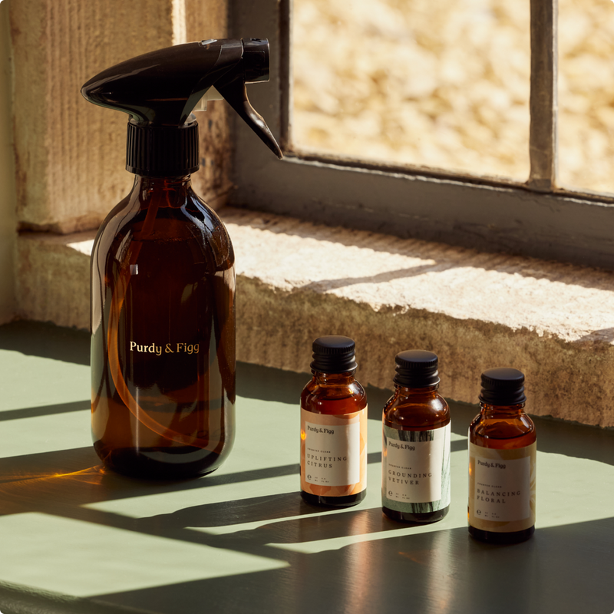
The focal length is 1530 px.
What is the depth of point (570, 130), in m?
1.008
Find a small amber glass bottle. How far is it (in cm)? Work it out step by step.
Position in the image: (502, 462)
Endpoints: (502, 368), (502, 542)
Size in the image = 542 - 368 = 174 px
True size ≈ 8.5 cm
Depth = focal length × true size / size in the image = 1530 × 8.5 / 174 = 74.7 cm
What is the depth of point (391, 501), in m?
0.782
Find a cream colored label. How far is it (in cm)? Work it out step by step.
Position in the image: (502, 488)
Endpoints: (501, 532), (502, 450)
Size in the image = √((502 - 501)² + (532 - 450)²) = 82 px
True size ≈ 4.0 cm
Depth = focal length × true size / size in the image = 1530 × 4.0 / 82 = 74.6 cm
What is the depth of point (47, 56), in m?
1.027
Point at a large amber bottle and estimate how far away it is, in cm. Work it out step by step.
Position in the image: (167, 269)
Endpoints: (155, 475), (179, 45)
Size in the image = √((179 - 155)² + (475 - 45)²) = 431 px
True size ≈ 22.6 cm
Depth = focal length × true size / size in the image = 1530 × 22.6 / 431 = 80.2 cm
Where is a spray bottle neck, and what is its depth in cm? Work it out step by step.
Position in the image: (163, 149)
Endpoints: (126, 151), (198, 147)
Size in the image = √((198 - 126)² + (151 - 147)²) = 72 px
True size ≈ 3.7 cm
Depth = focal length × true size / size in the image = 1530 × 3.7 / 72 = 78.6 cm
